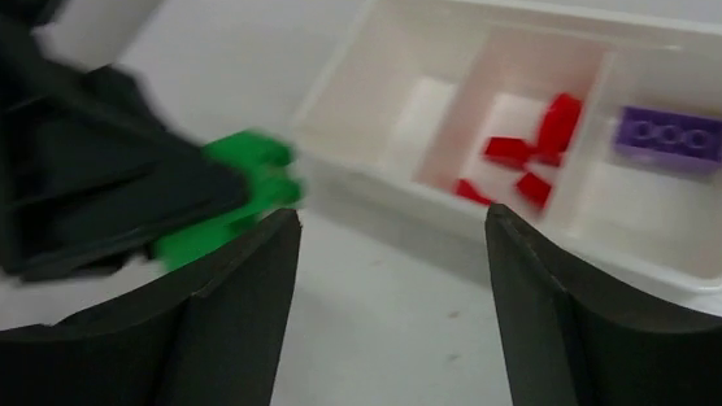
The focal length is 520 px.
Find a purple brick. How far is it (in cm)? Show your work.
Location: (688, 143)
Opposite edges: (667, 167), (675, 113)
Size in pixels = √((675 − 667)² + (167 − 113)²) = 55 px
True size ≈ 3.5 cm
Distance = focal length × true size / size in pixels = 520 × 3.5 / 55 = 33.1 cm
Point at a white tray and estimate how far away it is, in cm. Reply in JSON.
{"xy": [435, 74], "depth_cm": 43.4}
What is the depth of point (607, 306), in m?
0.07
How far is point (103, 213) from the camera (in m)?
0.18
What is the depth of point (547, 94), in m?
0.38
